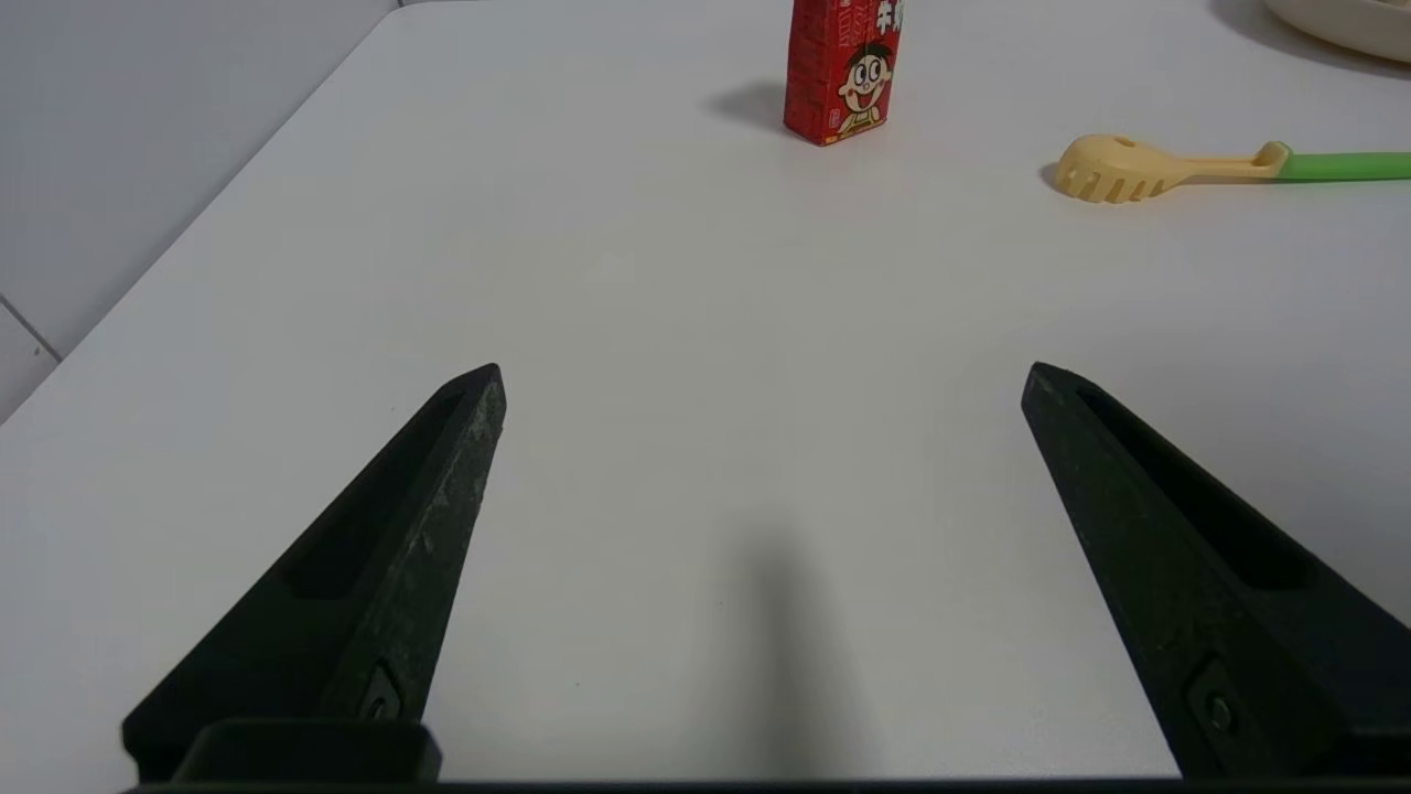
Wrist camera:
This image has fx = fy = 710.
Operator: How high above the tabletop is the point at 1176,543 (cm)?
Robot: 10.5 centimeters
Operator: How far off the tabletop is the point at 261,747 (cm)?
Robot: 11.8 centimeters
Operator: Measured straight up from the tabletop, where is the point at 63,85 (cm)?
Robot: 7.1 centimeters
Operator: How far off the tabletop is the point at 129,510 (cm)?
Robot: 0.0 centimeters
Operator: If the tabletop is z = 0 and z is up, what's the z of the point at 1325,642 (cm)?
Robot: 11.0 centimeters
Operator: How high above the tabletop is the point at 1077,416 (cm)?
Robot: 9.8 centimeters
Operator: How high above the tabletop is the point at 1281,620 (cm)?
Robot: 11.0 centimeters
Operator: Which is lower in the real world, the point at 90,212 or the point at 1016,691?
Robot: the point at 1016,691
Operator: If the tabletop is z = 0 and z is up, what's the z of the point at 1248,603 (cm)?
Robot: 10.9 centimeters
